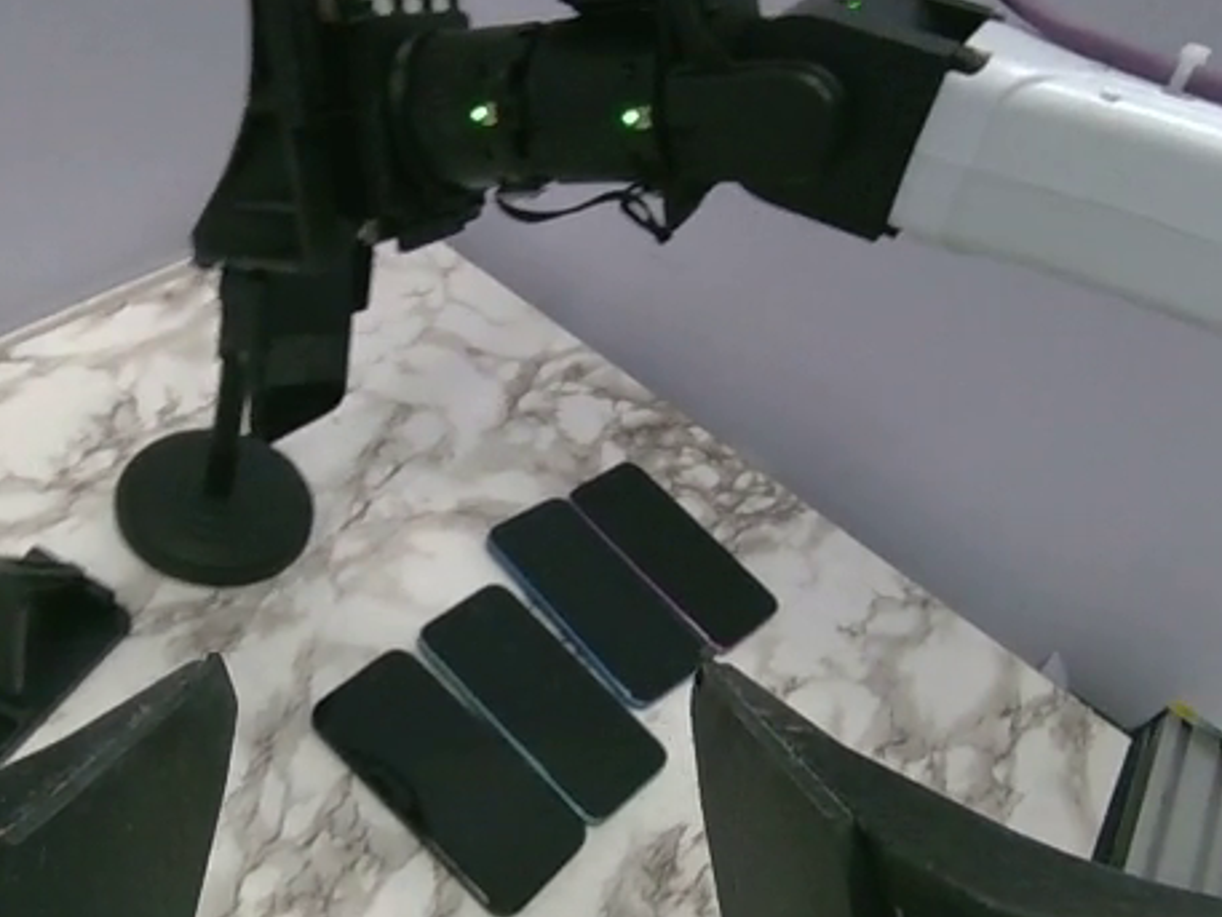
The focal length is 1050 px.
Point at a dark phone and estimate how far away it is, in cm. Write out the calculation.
Location: (423, 752)
Edge pixels: (352, 679), (550, 877)
Apparent size = sqrt((550 - 352)**2 + (877 - 679)**2) = 280 px
Actual size ~ 14.6 cm
Distance = focal length * actual size / apparent size = 1050 * 14.6 / 280 = 54.8 cm
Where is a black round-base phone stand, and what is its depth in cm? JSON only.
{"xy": [215, 506], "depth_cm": 59.6}
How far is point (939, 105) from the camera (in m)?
0.29
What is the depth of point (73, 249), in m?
0.67
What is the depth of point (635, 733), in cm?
58.9
